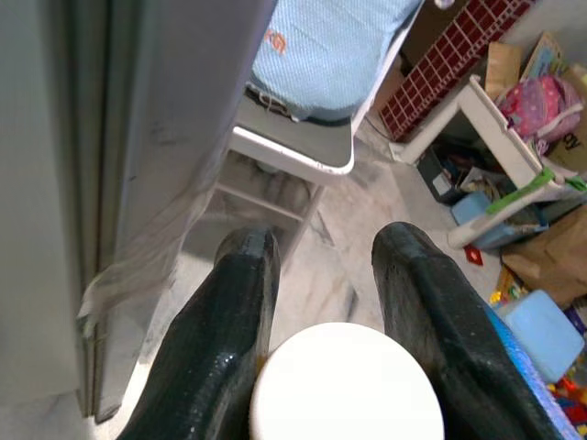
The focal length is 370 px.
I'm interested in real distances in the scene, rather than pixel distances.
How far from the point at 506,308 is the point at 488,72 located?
778 millimetres

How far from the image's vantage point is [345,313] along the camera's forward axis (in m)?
1.00

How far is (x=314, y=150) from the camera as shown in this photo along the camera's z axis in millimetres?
669

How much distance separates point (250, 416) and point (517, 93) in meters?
1.41

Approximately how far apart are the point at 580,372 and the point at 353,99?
1251 millimetres

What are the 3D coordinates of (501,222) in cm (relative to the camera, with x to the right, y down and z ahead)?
(70.0, 1.5, 122.7)

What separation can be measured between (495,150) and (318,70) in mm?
831

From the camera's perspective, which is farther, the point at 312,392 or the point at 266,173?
the point at 266,173

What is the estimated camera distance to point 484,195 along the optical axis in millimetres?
1350

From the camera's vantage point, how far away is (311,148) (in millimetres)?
666

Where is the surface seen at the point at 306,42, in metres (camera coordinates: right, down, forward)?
(0.026, -0.308, 0.644)

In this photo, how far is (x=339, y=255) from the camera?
110.2 cm

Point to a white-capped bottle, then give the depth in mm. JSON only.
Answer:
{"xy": [348, 386], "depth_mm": 58}

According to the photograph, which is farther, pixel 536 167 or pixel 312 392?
pixel 536 167

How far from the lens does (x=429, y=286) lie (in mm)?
68

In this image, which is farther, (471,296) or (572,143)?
(572,143)

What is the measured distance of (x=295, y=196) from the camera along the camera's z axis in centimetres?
113.0

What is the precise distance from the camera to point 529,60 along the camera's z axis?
1.30m
